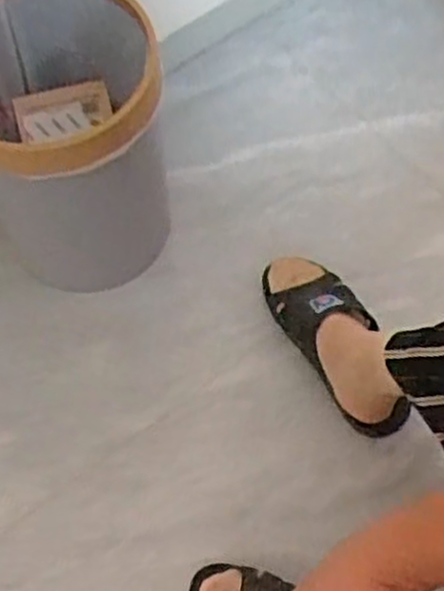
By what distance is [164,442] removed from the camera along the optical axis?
0.892 m

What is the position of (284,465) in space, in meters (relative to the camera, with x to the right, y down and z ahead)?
(0.071, 0.195, 0.867)

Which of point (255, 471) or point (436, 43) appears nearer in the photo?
point (255, 471)

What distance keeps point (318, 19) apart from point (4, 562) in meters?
0.817

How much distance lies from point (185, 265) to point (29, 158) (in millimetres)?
304

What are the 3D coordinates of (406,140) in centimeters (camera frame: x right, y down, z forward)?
(25.3, -21.3, 107.0)

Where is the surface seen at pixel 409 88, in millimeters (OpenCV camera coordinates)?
(261, -288, 1091)

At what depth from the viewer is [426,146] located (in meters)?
1.065

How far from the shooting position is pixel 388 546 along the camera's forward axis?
38.6 centimetres

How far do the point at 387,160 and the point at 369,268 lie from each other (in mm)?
173

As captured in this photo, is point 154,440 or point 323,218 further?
point 323,218

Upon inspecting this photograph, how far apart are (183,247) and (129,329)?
12.7 cm

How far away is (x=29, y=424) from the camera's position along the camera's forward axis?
888 mm

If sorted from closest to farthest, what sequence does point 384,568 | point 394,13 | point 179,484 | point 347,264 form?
1. point 384,568
2. point 179,484
3. point 347,264
4. point 394,13

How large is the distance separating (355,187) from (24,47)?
0.448 metres

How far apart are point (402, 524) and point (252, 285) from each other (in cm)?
60.0

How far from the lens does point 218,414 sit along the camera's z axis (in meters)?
0.903

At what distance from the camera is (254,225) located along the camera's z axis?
0.988m

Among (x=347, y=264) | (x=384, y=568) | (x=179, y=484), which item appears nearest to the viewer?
(x=384, y=568)

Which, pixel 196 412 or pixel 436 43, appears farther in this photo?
pixel 436 43

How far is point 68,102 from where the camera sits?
2.902 ft

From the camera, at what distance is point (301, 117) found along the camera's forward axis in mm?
1077

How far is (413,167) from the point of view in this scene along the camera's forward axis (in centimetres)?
104.6
